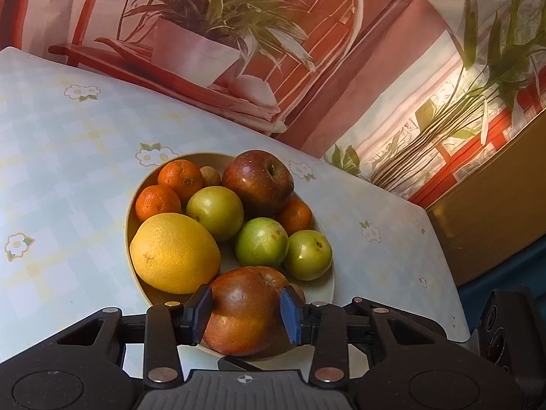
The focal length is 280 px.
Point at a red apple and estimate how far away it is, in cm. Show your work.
Position in the image: (256, 175)
Edges: (238, 155), (280, 209)
Size in pixels = sqrt((280 - 238)^2 + (209 - 155)^2) = 68 px
Physical size ≈ 6.1 cm
Depth = focal length * physical size / size in pixels = 280 * 6.1 / 68 = 25.1 cm
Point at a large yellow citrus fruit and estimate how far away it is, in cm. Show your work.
Position in the image: (174, 254)
Edges: (155, 288), (196, 221)
Size in pixels = sqrt((196 - 155)^2 + (288 - 221)^2) = 79 px
Physical size ≈ 5.0 cm
Depth = focal length * physical size / size in pixels = 280 * 5.0 / 79 = 17.7 cm
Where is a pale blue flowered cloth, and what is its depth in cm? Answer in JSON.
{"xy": [53, 148], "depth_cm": 21.3}
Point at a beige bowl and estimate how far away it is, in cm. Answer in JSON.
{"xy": [319, 290], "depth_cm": 25.2}
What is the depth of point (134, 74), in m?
0.40
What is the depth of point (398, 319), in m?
0.08
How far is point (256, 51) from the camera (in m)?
0.37
